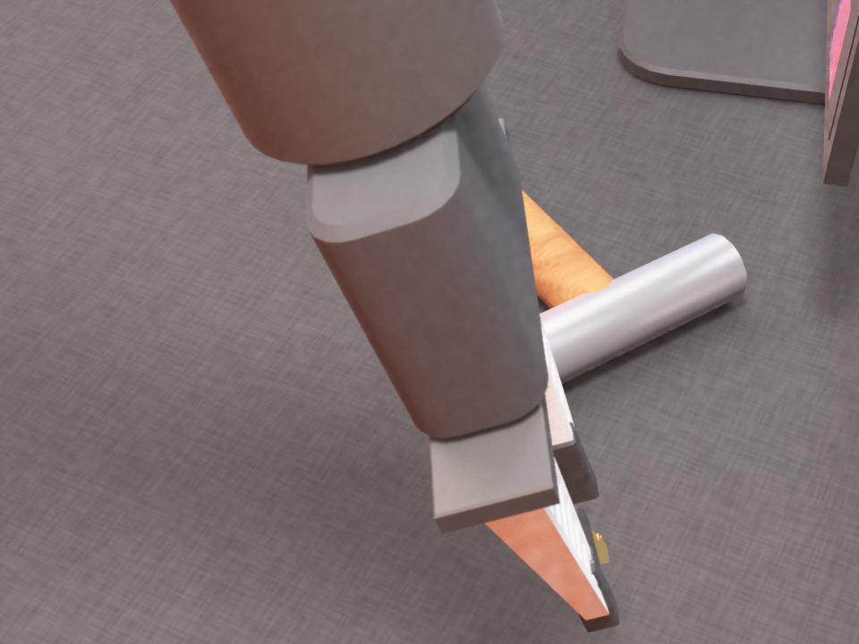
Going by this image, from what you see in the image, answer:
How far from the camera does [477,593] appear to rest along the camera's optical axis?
1.568 ft

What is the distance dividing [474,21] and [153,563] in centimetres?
28.3

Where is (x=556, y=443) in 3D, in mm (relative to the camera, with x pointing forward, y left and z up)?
(380, -33, -31)

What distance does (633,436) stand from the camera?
0.524m

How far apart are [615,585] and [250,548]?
0.121 meters

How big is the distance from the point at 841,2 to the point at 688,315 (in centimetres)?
12.4

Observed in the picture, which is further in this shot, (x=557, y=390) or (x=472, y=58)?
(x=557, y=390)

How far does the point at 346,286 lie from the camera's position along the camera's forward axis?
10.34 inches

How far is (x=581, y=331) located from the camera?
1.725 ft

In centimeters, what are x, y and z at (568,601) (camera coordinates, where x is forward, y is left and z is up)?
(34.8, -3.3, -6.6)

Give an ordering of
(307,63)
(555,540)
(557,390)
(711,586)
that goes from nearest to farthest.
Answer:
1. (307,63)
2. (555,540)
3. (557,390)
4. (711,586)

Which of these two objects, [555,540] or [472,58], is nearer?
[472,58]

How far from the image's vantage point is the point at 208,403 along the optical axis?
0.535 metres

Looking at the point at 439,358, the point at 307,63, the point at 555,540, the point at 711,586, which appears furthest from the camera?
the point at 711,586

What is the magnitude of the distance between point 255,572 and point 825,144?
23.7 cm

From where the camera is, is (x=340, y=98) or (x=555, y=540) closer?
(x=340, y=98)

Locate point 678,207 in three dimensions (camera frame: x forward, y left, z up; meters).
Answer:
(0.609, -0.103, 0.047)

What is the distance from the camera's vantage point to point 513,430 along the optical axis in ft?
0.941

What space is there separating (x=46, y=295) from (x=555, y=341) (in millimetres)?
202

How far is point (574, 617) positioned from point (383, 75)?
26.7 centimetres

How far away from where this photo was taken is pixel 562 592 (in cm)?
34.1

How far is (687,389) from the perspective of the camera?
1.768ft

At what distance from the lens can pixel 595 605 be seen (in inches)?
13.92
